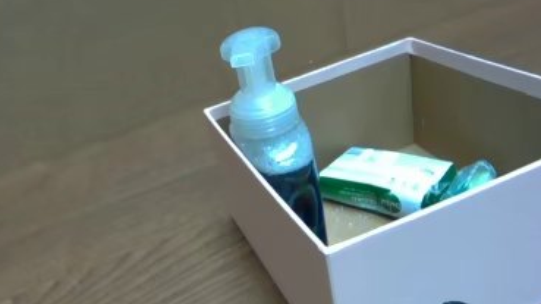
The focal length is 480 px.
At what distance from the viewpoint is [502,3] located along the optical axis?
73.7 centimetres

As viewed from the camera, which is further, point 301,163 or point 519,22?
point 519,22

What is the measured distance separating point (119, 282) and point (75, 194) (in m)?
0.164

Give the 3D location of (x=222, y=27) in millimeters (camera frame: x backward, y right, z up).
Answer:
(-597, -62, 157)

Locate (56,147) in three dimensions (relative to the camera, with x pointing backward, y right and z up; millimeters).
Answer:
(-576, -273, 6)

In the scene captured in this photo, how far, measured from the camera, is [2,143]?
54.5cm

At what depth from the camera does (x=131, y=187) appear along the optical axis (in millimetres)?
481

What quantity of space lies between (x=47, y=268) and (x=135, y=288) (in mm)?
97

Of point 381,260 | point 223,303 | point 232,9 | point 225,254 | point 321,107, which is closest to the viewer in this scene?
point 381,260

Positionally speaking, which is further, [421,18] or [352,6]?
[421,18]

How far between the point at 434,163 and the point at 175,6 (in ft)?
1.158

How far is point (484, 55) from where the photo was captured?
1.968 ft

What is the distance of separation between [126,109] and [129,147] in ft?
0.199

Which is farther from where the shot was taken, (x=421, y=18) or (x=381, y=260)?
(x=421, y=18)

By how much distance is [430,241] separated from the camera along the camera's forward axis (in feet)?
0.742

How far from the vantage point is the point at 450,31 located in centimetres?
68.6

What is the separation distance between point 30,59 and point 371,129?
1.262 ft

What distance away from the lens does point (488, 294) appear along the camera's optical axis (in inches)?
10.38

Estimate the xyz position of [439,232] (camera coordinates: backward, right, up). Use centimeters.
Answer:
(-22.6, 7.5, -3.6)

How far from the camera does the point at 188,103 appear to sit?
2.046 ft

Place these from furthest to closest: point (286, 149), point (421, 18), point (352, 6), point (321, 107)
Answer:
point (421, 18) → point (352, 6) → point (321, 107) → point (286, 149)

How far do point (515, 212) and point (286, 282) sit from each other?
0.425 feet

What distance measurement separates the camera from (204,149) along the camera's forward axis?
0.523 m
